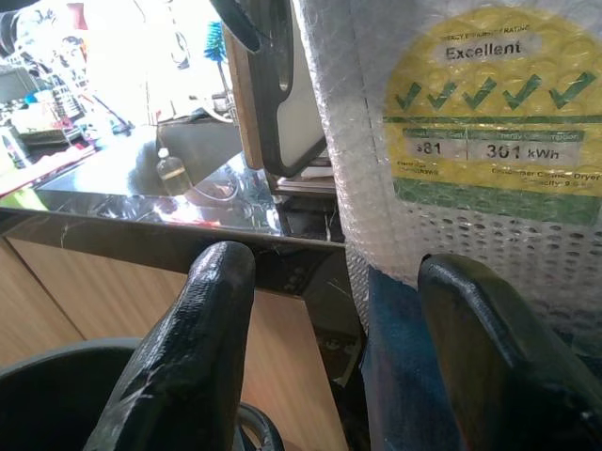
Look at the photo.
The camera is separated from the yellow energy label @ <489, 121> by 145 millimeters.
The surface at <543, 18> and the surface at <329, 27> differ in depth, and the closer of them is the surface at <543, 18>.
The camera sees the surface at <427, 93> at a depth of 152 millimeters.
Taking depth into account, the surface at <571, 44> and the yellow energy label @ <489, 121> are 34 millimeters apart.
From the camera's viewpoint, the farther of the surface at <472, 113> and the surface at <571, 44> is the surface at <472, 113>.
